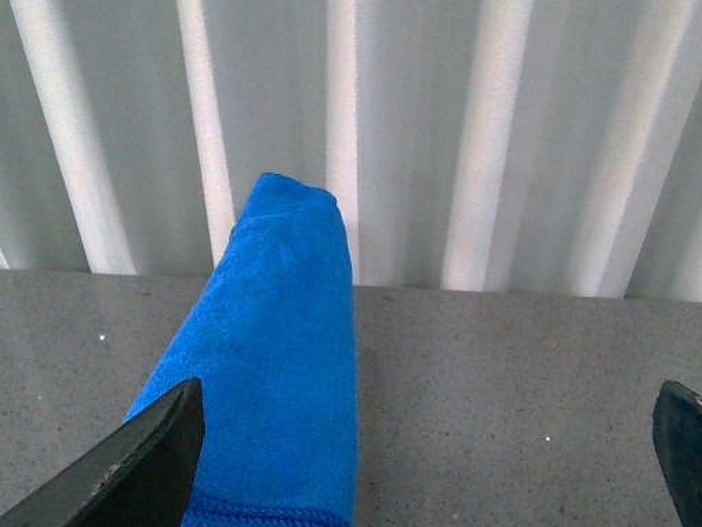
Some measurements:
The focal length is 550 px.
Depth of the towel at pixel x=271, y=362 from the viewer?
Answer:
332 mm, roughly.
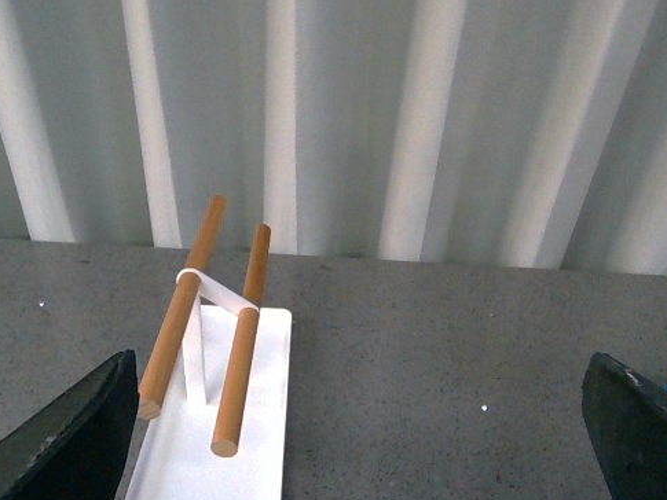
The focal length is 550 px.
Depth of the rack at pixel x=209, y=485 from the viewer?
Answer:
395 mm, roughly.
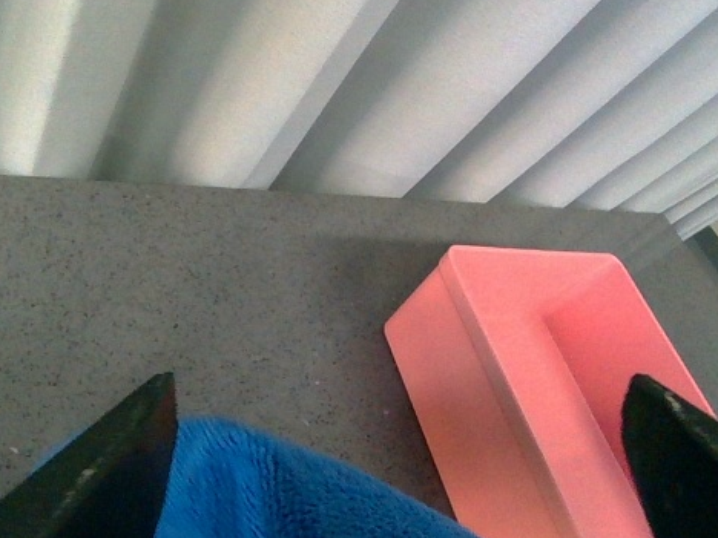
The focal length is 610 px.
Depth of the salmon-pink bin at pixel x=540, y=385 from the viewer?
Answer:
584 mm, roughly.
